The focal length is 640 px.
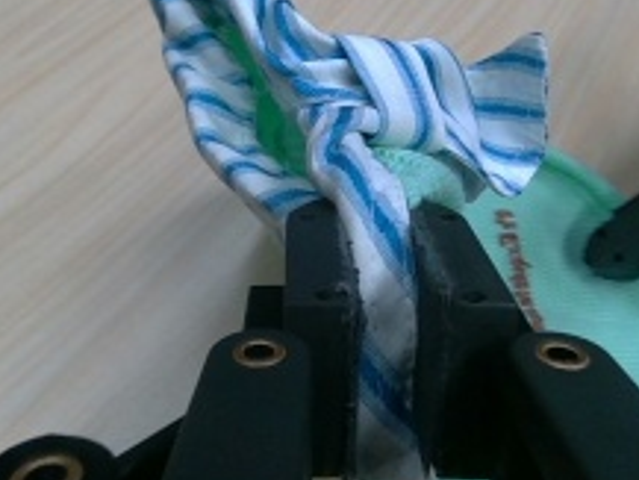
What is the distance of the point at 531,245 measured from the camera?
0.259m

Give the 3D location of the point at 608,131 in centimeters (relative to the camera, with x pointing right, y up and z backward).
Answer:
(13.6, 5.2, -30.0)

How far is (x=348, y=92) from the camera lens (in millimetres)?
118

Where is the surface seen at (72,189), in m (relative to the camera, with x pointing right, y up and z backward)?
(-0.100, 0.020, -0.257)

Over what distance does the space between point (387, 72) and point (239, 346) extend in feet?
0.215

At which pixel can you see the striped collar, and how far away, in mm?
(354, 110), 112 mm

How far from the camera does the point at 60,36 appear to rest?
0.308 metres

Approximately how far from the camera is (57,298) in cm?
23.0

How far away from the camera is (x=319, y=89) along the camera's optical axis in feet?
0.381

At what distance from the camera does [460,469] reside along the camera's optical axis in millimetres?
83

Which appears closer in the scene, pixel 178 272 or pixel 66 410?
pixel 66 410

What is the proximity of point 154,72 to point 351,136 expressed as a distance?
8.55 inches

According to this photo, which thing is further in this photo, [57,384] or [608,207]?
[608,207]

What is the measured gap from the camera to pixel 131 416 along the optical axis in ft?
0.685

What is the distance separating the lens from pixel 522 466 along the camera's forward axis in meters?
0.071

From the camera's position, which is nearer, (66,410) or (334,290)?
(334,290)

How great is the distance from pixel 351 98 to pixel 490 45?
9.51 inches

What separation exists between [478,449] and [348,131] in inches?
2.18
